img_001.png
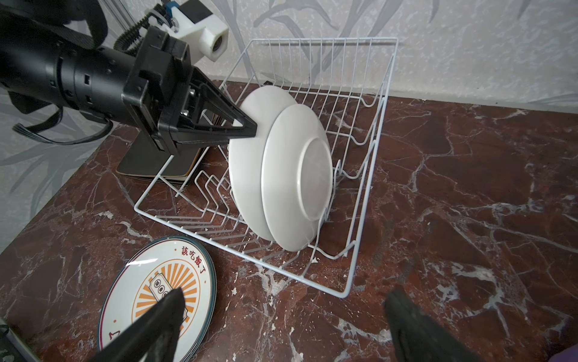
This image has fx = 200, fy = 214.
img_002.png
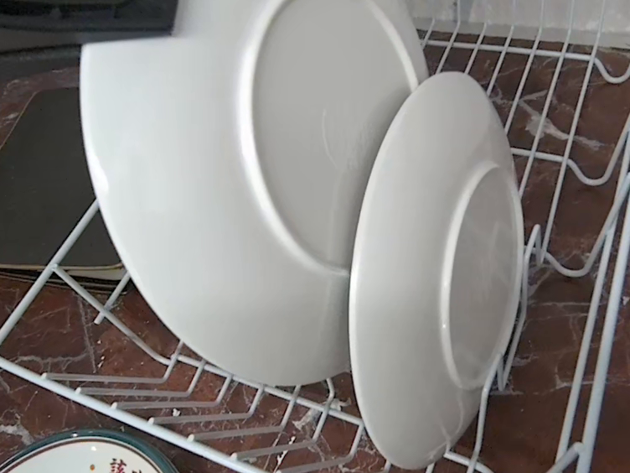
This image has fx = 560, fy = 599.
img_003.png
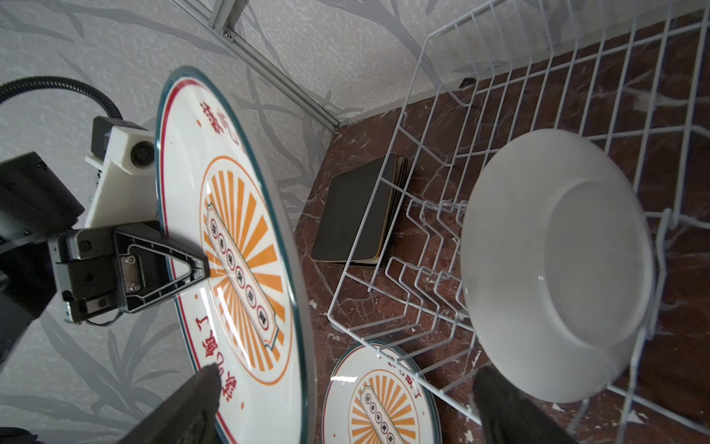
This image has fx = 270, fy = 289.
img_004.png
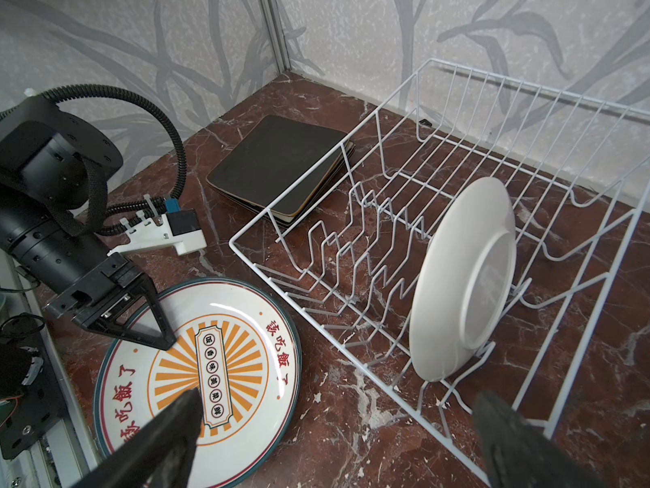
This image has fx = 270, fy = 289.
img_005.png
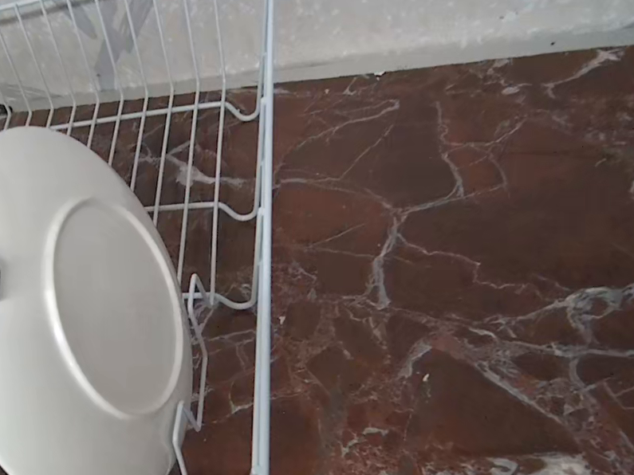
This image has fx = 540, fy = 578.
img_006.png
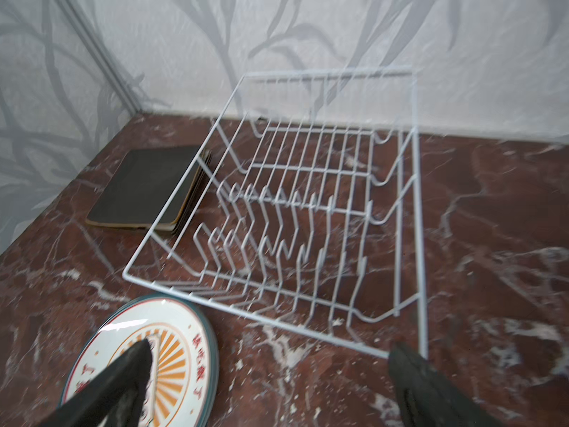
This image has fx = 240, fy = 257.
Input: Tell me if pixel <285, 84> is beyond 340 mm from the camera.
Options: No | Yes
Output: Yes
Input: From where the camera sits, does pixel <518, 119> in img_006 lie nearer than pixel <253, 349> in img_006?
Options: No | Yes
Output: No
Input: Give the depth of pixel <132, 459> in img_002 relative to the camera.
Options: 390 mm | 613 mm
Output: 390 mm
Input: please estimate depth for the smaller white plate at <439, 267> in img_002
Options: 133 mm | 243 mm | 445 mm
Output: 243 mm
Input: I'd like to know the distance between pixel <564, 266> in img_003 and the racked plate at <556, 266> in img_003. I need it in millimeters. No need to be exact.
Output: 8 mm
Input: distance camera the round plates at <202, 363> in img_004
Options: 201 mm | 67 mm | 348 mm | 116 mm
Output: 348 mm
